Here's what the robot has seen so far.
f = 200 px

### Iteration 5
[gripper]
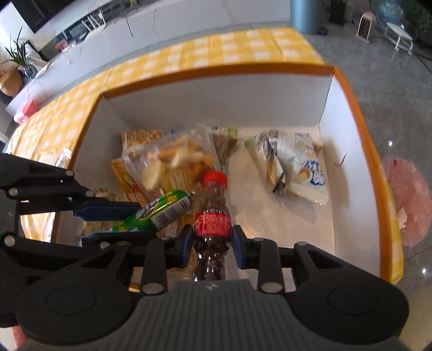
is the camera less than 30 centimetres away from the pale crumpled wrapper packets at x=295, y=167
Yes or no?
Yes.

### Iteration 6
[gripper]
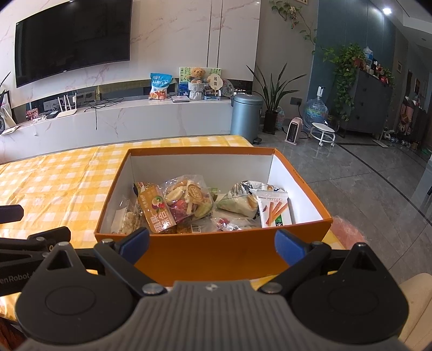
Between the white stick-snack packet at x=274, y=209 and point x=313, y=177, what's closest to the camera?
The white stick-snack packet at x=274, y=209.
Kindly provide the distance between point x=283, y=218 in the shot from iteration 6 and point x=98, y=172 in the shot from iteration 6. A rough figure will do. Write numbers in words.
Forty-seven centimetres.
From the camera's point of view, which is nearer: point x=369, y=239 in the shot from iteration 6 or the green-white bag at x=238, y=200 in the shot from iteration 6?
The green-white bag at x=238, y=200 in the shot from iteration 6.
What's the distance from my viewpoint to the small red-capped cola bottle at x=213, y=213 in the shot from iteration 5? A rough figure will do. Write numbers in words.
Thirteen centimetres.
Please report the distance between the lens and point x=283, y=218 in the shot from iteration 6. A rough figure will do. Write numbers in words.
Thirty-two centimetres.
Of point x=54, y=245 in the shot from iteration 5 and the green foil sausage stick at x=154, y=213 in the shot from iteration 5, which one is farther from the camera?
The green foil sausage stick at x=154, y=213 in the shot from iteration 5.
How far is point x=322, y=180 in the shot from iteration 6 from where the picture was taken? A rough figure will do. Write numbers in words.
One hundred thirty-two centimetres.
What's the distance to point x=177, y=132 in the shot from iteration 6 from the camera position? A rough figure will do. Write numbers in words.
One hundred seventy centimetres.
